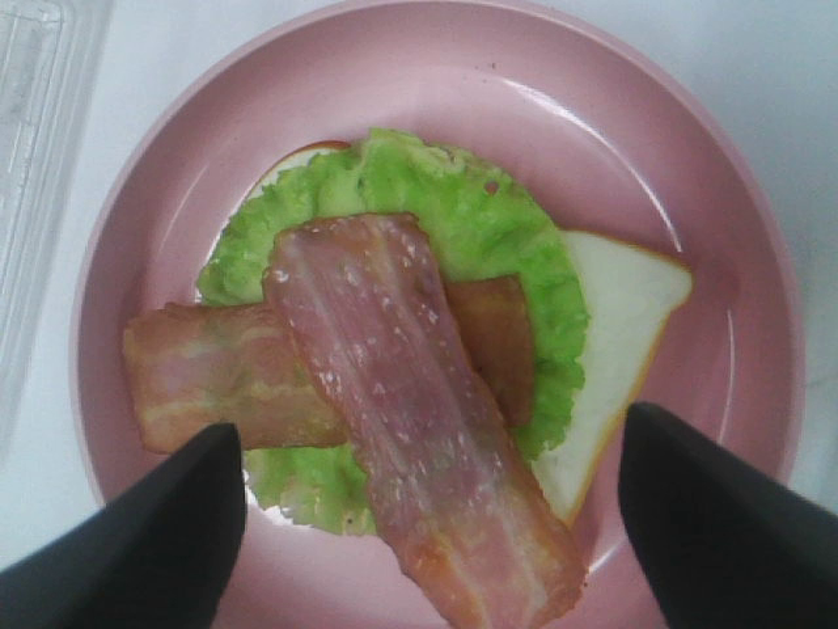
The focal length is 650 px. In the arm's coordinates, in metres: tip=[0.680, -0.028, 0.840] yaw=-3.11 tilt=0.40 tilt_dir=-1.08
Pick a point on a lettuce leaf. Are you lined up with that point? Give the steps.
Lettuce leaf: pixel (445, 197)
Going straight down, the gripper lands at: (454, 404)
Gap right in the image ≈ -0.002 m
Gap up in the image ≈ 0.057 m
Image right, in the arm's axes = (cos(yaw), sin(yaw)) = (cos(-3.11), sin(-3.11)) = (-1.000, -0.032)
Image up, in the arm's axes = (-sin(yaw), cos(yaw)) = (0.032, -1.000)
Move = gap right · image right + gap up · image up = -0.002 · (-1.000, -0.032) + 0.057 · (0.032, -1.000) = (0.004, -0.057) m
Goal = tip + move = (0.680, -0.028) + (0.004, -0.057) = (0.684, -0.085) m
Distance to move = √(0.004² + (-0.057)²) = 0.057 m
Lined up (within 0.02 m)? 0.057 ≥ 0.02, so no
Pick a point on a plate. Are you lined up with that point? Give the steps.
Plate: pixel (739, 328)
Going straight down, the gripper lands at: (454, 404)
Gap right in the image ≈ 0.077 m
Gap up in the image ≈ 0.021 m
Image right, in the arm's axes = (cos(yaw), sin(yaw)) = (cos(-3.11), sin(-3.11)) = (-1.000, -0.032)
Image up, in the arm's axes = (-sin(yaw), cos(yaw)) = (0.032, -1.000)
Move = gap right · image right + gap up · image up = 0.077 · (-1.000, -0.032) + 0.021 · (0.032, -1.000) = (-0.076, -0.023) m
Goal = tip + move = (0.680, -0.028) + (-0.076, -0.023) = (0.604, -0.051) m
Distance to move = √((-0.076)² + (-0.023)²) = 0.079 m
Lined up (within 0.02 m)? 0.079 ≥ 0.02, so no
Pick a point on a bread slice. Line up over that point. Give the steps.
Bread slice: pixel (629, 302)
Going straight down, the gripper lands at: (454, 404)
Gap right in the image ≈ 0.047 m
Gap up in the image ≈ 0.028 m
Image right, in the arm's axes = (cos(yaw), sin(yaw)) = (cos(-3.11), sin(-3.11)) = (-1.000, -0.032)
Image up, in the arm's axes = (-sin(yaw), cos(yaw)) = (0.032, -1.000)
Move = gap right · image right + gap up · image up = 0.047 · (-1.000, -0.032) + 0.028 · (0.032, -1.000) = (-0.046, -0.030) m
Goal = tip + move = (0.680, -0.028) + (-0.046, -0.030) = (0.634, -0.058) m
Distance to move = √((-0.046)² + (-0.030)²) = 0.055 m
Lined up to begin with (within 0.02 m)? 0.055 ≥ 0.02, so no
